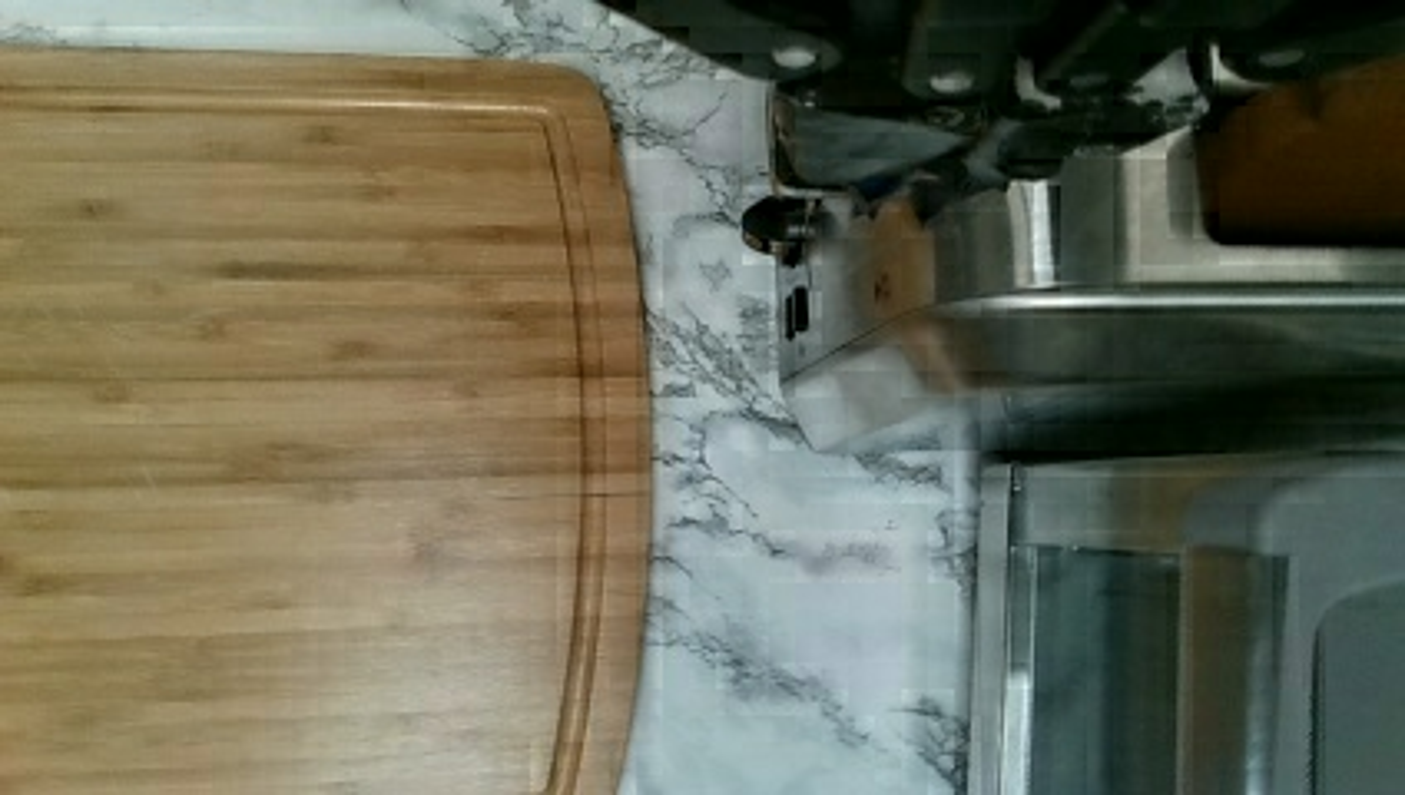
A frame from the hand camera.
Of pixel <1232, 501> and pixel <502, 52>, pixel <1232, 501> is higher.
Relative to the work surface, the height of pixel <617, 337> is 1.8 cm.
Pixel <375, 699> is 1.9 cm above the work surface.
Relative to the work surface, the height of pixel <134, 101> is 1.9 cm.
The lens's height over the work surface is 40.1 cm.
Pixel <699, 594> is 0.0 cm above the work surface.
